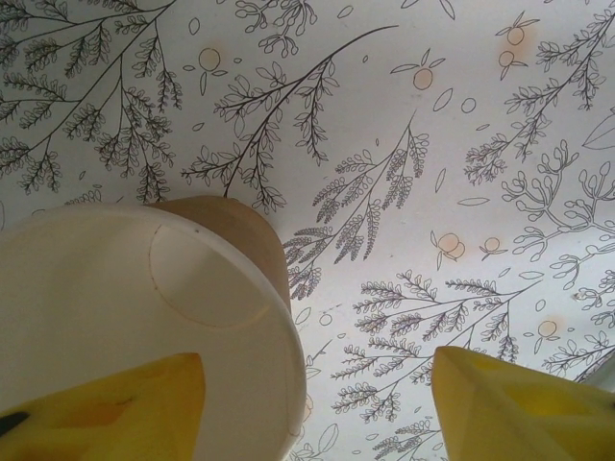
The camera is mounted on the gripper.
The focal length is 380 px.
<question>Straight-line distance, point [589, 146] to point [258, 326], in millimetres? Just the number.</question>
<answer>167</answer>
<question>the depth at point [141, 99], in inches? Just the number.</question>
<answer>6.3</answer>
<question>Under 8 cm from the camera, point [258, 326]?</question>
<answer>Nope</answer>
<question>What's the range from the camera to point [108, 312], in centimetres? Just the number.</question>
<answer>13.1</answer>
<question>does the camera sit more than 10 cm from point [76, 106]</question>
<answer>Yep</answer>
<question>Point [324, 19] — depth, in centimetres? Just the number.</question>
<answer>15.1</answer>
